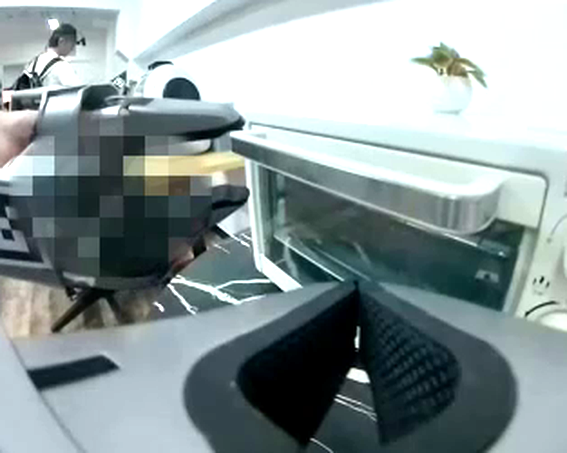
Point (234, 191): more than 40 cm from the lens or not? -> nope
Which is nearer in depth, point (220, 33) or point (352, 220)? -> point (352, 220)
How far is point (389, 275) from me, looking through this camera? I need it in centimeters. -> ~24.1 cm
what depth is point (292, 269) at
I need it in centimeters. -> ~38.2 cm
